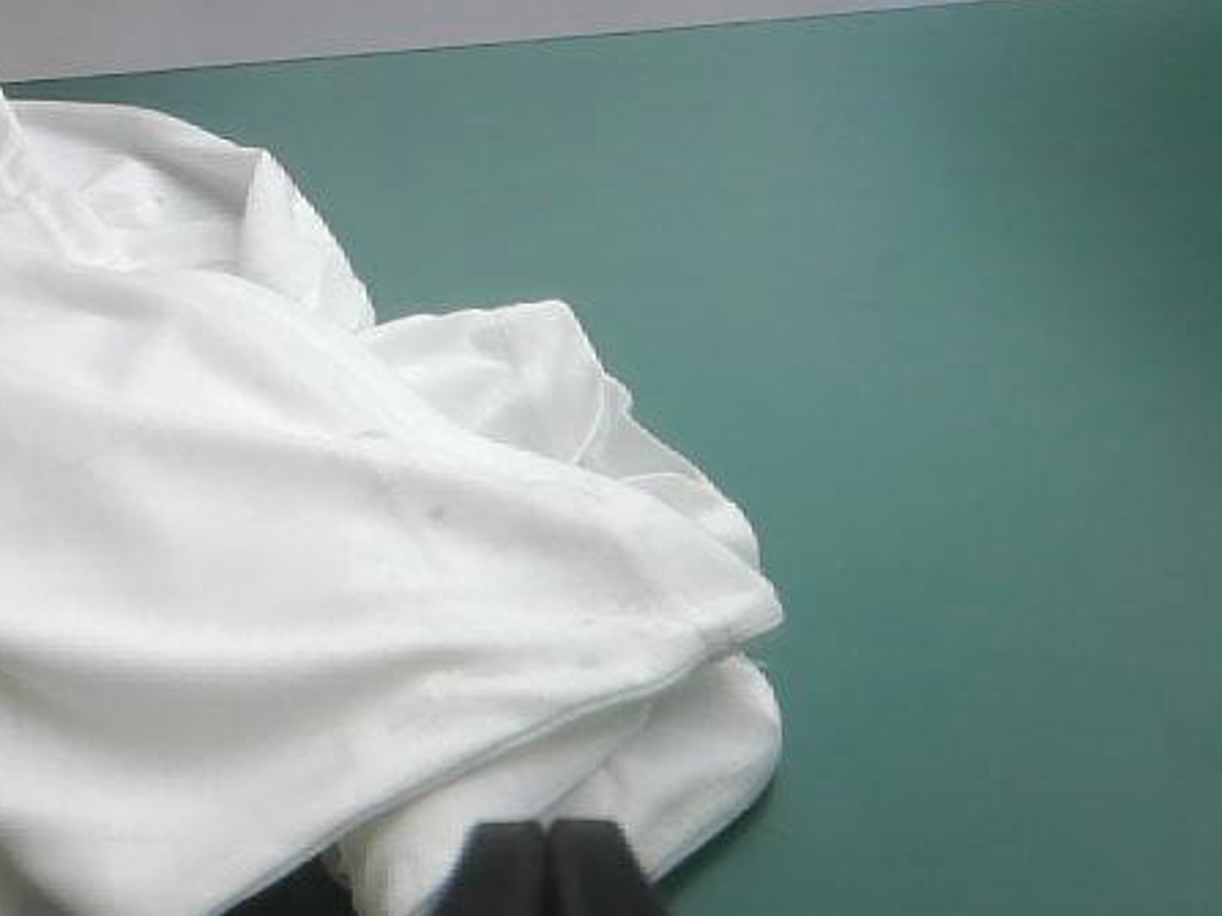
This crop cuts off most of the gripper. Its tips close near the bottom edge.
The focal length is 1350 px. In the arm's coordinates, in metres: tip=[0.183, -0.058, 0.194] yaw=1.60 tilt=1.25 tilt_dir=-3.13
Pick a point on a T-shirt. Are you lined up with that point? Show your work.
T-shirt: pixel (200, 545)
Spot straight below the gripper: below the image
Gap right in the image ≈ -0.071 m
Gap up in the image ≈ 0.157 m
Image right, in the arm's axes = (cos(yaw), sin(yaw)) = (cos(1.60), sin(1.60)) = (-0.029, 1.000)
Image up, in the arm's axes = (-sin(yaw), cos(yaw)) = (-1.000, -0.029)
Move = gap right × image right + gap up × image up = -0.071 × (-0.029, 1.000) + 0.157 × (-1.000, -0.029) = (-0.155, -0.076) m
Target = tip + move = (0.183, -0.058) + (-0.155, -0.076) = (0.028, -0.134) m
Length of the move = √((-0.155)² + (-0.076)²) = 0.173 m
Lined up (within 0.02 m)? 0.173 ≥ 0.02, so no
